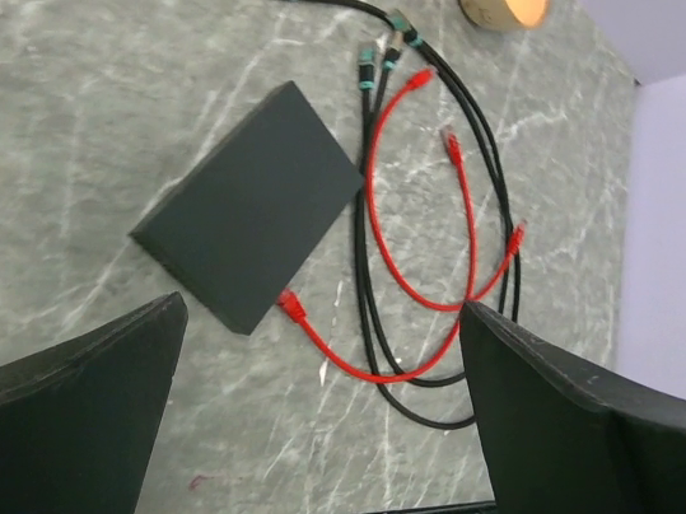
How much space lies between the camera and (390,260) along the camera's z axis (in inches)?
17.82

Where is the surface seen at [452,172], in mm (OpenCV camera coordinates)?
(115, -89, 524)

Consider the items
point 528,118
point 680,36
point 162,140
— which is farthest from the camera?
point 680,36

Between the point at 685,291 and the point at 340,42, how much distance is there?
701mm

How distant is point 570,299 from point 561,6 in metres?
0.418

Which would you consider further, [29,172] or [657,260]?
[657,260]

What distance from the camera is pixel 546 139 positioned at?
66.3 centimetres

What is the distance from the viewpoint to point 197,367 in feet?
1.105

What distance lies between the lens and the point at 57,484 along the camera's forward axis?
85 millimetres

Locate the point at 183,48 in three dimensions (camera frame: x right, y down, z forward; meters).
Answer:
(-0.108, -0.141, 0.333)

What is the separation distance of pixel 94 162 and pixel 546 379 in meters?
0.289

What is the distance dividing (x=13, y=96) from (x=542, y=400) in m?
0.304

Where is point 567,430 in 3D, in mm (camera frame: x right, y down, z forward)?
(35, 27, 78)

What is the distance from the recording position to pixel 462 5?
1.751 ft

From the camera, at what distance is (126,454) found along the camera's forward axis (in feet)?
0.364

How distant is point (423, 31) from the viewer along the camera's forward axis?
1.635ft

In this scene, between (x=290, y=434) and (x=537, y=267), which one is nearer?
(x=290, y=434)

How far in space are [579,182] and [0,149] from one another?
2.310ft

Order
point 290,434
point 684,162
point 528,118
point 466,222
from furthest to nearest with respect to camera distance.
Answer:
point 684,162, point 528,118, point 466,222, point 290,434

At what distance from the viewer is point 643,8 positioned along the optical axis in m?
0.736

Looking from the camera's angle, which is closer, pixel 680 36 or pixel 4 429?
pixel 4 429

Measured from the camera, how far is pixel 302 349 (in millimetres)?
393

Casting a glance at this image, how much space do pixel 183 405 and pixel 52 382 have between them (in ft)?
0.869
